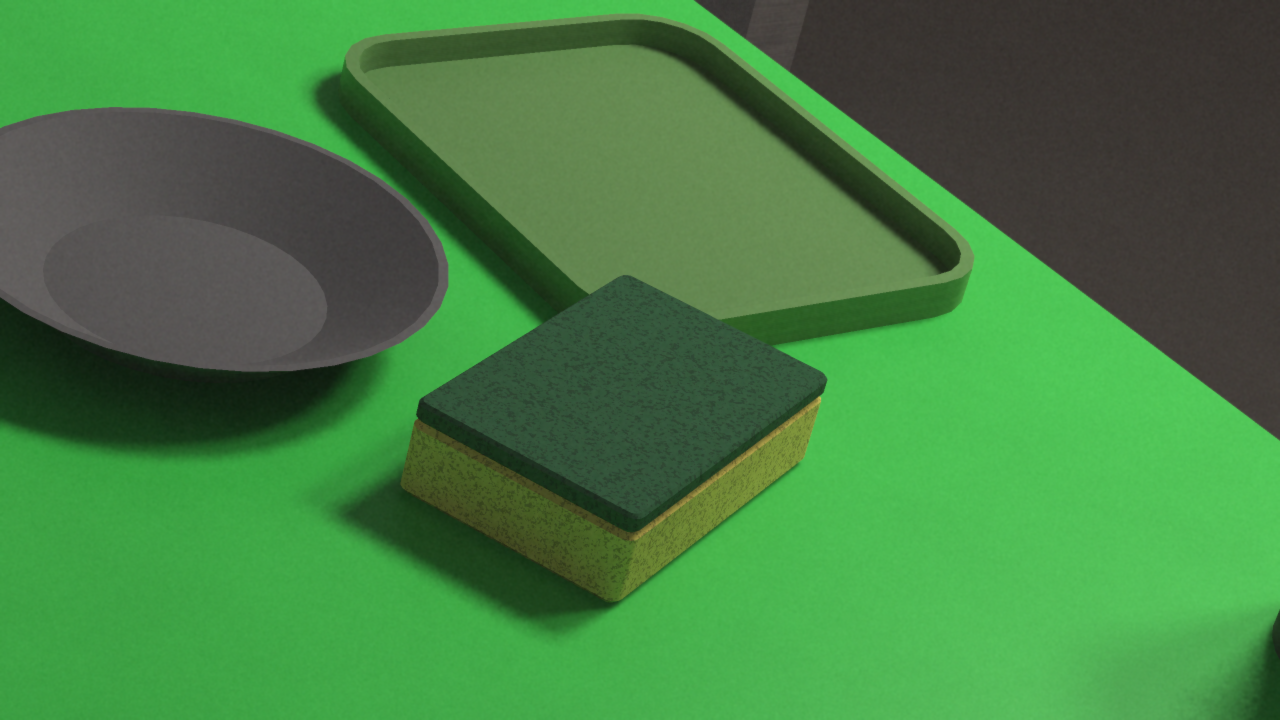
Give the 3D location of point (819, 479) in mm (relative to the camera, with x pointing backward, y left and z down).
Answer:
(-920, -52, 35)

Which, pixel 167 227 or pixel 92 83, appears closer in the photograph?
pixel 167 227

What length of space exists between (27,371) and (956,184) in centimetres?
172.7

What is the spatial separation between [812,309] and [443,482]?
17.4cm

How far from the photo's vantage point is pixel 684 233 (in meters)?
1.024

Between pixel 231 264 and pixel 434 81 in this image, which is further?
pixel 434 81

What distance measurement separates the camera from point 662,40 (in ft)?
3.740

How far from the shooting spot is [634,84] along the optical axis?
1111 mm

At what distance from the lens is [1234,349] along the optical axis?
2.406 m

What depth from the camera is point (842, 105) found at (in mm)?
2621

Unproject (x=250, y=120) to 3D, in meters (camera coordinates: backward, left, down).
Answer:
(-1.030, 0.126, -0.078)

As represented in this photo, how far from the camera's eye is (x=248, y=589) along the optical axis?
2.660 ft

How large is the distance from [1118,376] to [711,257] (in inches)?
5.34

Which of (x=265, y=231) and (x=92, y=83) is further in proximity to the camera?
(x=92, y=83)

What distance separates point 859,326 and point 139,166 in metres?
0.229

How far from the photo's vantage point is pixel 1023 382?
0.997 m

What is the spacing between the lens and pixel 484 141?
1.048 m
